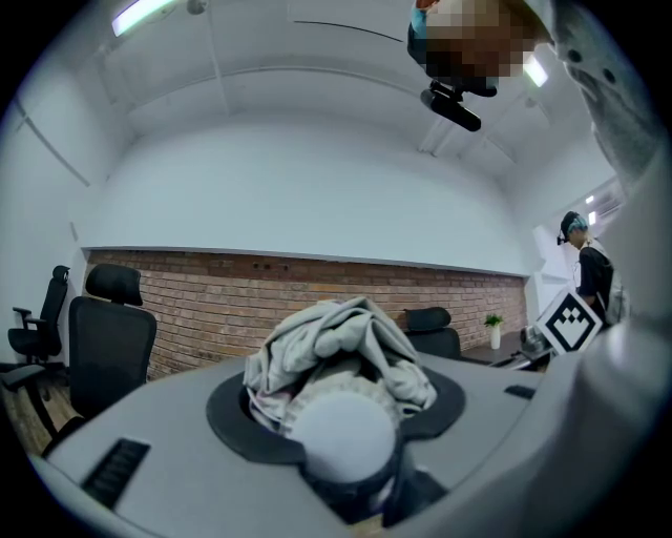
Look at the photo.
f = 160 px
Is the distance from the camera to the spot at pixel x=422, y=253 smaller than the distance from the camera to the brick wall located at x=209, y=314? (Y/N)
N
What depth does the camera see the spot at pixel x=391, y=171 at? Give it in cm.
124.1 cm
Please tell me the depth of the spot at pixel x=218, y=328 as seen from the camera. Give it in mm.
816 mm
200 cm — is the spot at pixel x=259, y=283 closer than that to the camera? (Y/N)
Y
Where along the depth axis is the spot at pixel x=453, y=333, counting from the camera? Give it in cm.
93.8 cm
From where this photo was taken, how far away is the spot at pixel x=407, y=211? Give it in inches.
44.9 in
